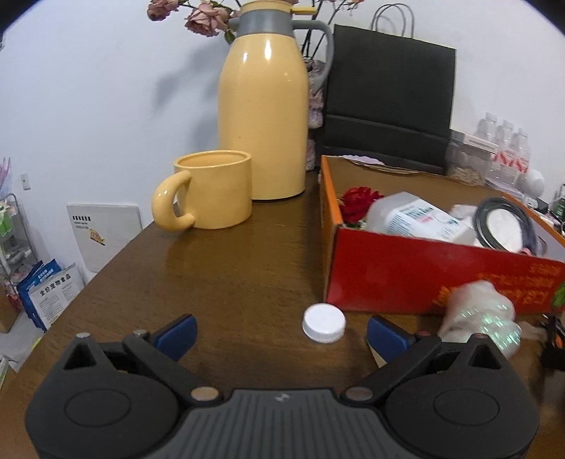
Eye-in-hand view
How do the black paper bag and the yellow thermos jug compare, which is closer to the camera?
Answer:
Of the yellow thermos jug and the black paper bag, the one nearer the lens is the yellow thermos jug.
What's the white bottle cap's width?
Answer:
Width-wise, the white bottle cap comes in at 30 millimeters.
Could you work out the distance between the black paper bag located at (388,95) and the white bottle cap located at (324,322)?
Answer:
Measured in 3D, the distance from the black paper bag to the white bottle cap is 450 millimeters.
the depth at the white bottle cap?
Answer:
The white bottle cap lies at roughly 171 millimeters from the camera.
